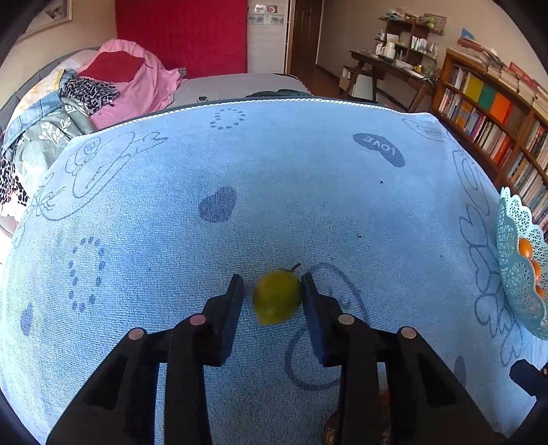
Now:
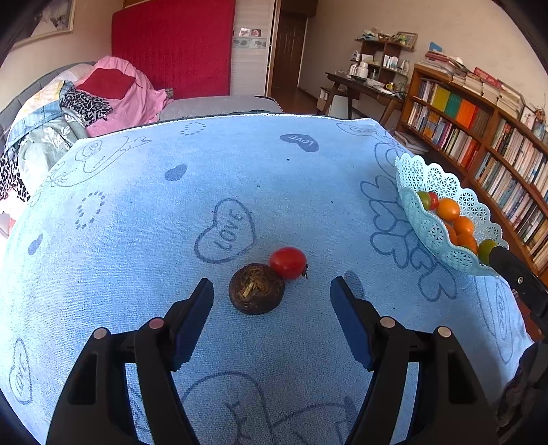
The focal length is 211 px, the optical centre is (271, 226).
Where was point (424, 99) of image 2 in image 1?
[456, 87]
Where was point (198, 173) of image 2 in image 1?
[259, 207]
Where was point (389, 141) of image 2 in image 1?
[456, 147]
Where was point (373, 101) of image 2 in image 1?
[403, 83]
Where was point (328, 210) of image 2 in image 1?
[441, 272]
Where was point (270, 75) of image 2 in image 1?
[289, 52]
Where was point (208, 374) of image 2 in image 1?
out of view
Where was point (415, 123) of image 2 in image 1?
[446, 111]
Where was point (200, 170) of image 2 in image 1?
[260, 201]
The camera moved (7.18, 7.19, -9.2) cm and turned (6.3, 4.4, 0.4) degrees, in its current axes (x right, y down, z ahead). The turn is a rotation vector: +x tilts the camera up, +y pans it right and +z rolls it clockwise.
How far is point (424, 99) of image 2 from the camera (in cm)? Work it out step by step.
Same point in image 1: (456, 87)
Lens distortion: too large to triangulate
Depth ≈ 111.9 cm
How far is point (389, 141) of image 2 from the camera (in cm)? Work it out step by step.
Same point in image 1: (456, 147)
Lens distortion: too large to triangulate
Depth ≈ 41.5 cm
